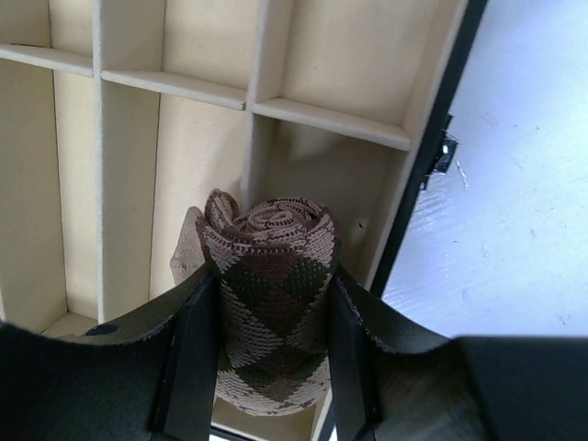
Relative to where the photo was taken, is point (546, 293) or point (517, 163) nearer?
point (517, 163)

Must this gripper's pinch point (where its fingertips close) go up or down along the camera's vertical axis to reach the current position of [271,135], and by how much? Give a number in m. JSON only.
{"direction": "up", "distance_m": 0.057}

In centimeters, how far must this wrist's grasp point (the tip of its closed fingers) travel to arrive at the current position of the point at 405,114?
8.3

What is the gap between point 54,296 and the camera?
224 millimetres

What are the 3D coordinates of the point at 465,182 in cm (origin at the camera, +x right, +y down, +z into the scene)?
(8.0, -1.9, 16.5)

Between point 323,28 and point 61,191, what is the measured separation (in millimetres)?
167

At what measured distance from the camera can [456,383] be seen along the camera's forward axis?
31mm

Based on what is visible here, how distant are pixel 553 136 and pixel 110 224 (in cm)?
19.8

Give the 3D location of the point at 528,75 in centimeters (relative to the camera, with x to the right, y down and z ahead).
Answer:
(9.6, -6.0, 14.5)

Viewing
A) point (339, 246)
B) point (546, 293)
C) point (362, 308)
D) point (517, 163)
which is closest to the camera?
point (362, 308)

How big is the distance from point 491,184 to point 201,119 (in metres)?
0.14

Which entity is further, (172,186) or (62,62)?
(172,186)

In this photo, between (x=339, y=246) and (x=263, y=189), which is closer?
(x=339, y=246)

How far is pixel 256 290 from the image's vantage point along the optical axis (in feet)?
0.34

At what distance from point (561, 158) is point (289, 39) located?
5.04 inches

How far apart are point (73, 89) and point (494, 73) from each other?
7.66 inches

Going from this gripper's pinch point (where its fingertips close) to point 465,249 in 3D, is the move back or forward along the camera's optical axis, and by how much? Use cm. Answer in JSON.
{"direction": "forward", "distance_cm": 2.8}

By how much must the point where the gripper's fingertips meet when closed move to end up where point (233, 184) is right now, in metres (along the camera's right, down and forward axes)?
(-0.024, -0.037, 0.031)

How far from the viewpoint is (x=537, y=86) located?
0.15 meters

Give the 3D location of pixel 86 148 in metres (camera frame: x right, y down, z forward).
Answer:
(-0.109, -0.039, 0.188)

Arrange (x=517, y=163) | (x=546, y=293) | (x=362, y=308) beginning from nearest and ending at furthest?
1. (x=362, y=308)
2. (x=517, y=163)
3. (x=546, y=293)

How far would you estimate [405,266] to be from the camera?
18.6 cm

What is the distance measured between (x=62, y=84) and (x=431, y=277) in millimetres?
211

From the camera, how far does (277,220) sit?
12.5 cm

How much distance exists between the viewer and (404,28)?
0.14 m

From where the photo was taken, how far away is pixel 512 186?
0.532 ft

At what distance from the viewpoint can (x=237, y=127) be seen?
16.8 centimetres
